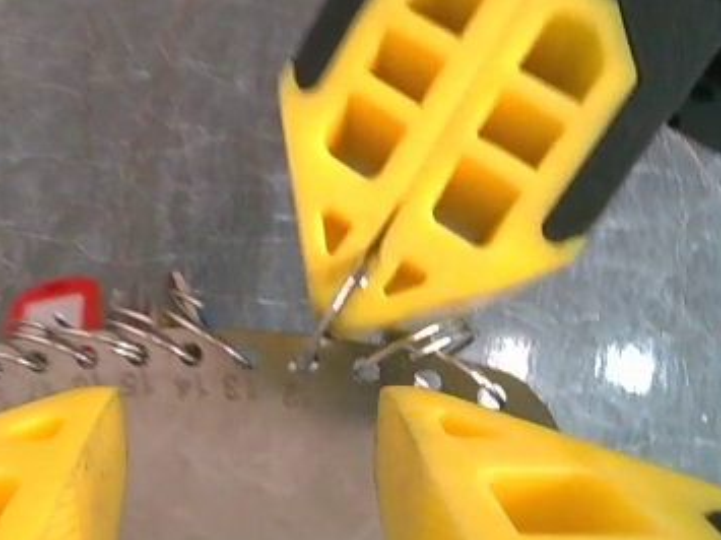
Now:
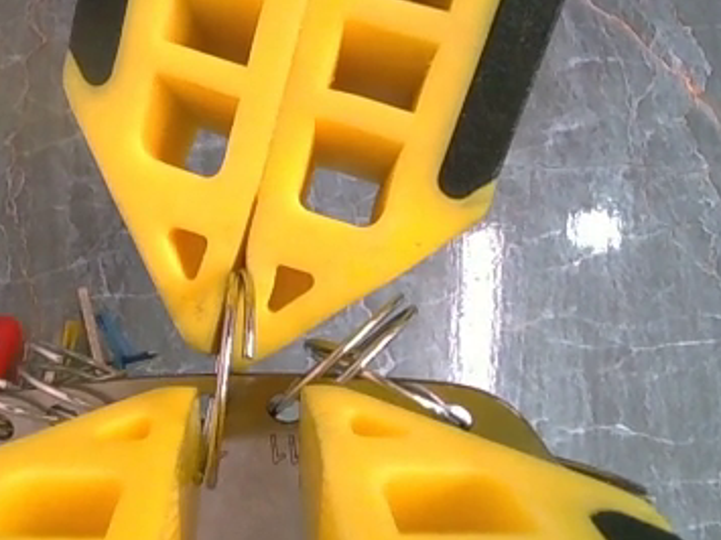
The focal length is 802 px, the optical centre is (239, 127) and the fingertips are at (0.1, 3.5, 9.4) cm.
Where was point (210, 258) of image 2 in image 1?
[349, 241]
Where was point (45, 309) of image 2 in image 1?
[134, 290]
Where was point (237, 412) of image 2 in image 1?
[325, 369]
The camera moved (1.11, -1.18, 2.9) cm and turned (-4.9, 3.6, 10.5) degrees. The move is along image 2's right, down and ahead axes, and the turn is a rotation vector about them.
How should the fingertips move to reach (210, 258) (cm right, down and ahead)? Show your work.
Match in image 1: (349, 241)
Lens distortion: small
With the camera's turn undone = (349, 241) rotated by (4.9, -3.6, -10.5) degrees = (310, 154)
Shift in y = 154 - 258 = -104 px
Pixels from centre = 154 - 127 = 27 px
Depth = (focal length * move down - pixels from centre * move ahead) / shift = (802 * (-1.18) - 27 * 2.9) / (-104) = (-946.36 - 78.3) / (-104) = -1024.66 / (-104) = 9.9 cm
Right of the camera = (x - centre x) * depth / focal length = (210 - 239) * 9.9 / 802 = -0.4 cm
Down from the camera = (y - centre y) * depth / focal length = (258 - 127) * 9.9 / 802 = 1.6 cm
Offset = (right, down, depth) - fingertips = (-0.4, 1.6, 9.9) - (0.1, 3.5, 9.4) = (-0.5, -1.9, 0.5) cm
Is that point where the fingertips would close? maybe
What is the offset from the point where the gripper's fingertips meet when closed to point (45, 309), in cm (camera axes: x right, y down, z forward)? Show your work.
Match in image 1: (134, 290)
Lens distortion: small
With the camera's turn undone = (134, 290) rotated by (4.9, -3.6, -10.5) degrees = (110, 242)
Shift in y = 242 - 309 = -67 px
Pixels from centre = 242 - 127 = 115 px
Depth = (focal length * move down - pixels from centre * move ahead) / shift = (802 * (-1.18) - 115 * 2.9) / (-67) = (-946.36 - 333.5) / (-67) = -1279.86 / (-67) = 19.1 cm
Right of the camera = (x - centre x) * depth / focal length = (45 - 239) * 19.1 / 802 = -4.6 cm
Down from the camera = (y - centre y) * depth / focal length = (309 - 127) * 19.1 / 802 = 4.3 cm
Offset = (right, down, depth) - fingertips = (-4.6, 4.3, 19.1) - (0.1, 3.5, 9.4) = (-4.7, 0.8, 9.7) cm
Is that point where the fingertips would close? no
